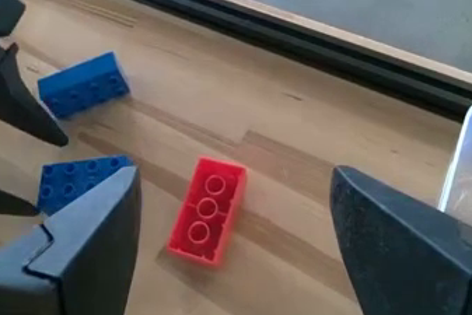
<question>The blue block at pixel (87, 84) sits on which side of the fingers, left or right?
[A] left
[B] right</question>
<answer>[A]</answer>
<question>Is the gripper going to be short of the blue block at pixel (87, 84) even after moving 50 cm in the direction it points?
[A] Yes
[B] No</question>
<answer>[B]</answer>
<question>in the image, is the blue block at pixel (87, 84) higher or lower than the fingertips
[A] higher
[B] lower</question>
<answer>[A]</answer>
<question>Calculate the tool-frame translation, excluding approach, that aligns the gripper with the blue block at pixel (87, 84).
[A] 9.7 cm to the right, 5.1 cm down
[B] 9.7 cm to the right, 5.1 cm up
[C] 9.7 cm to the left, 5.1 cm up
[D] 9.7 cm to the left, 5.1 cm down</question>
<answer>[D]</answer>
